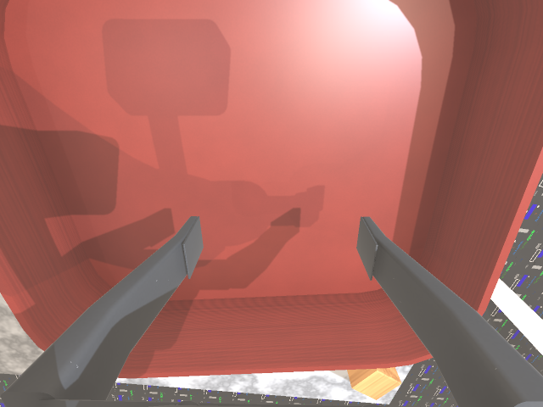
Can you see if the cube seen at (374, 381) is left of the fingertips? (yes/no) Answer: No
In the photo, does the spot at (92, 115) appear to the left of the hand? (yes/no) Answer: Yes
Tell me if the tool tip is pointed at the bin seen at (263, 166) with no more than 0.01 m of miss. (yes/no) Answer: No
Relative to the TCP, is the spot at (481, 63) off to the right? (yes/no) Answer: Yes
